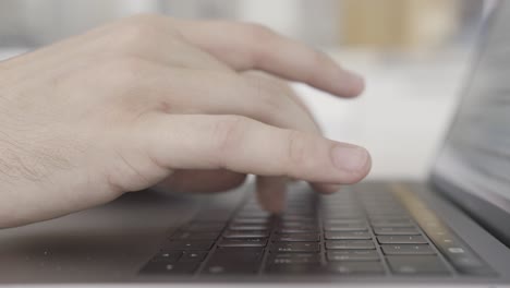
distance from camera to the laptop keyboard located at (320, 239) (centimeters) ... 32
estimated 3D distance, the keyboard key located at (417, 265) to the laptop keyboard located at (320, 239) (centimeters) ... 5
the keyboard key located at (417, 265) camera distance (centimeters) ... 28
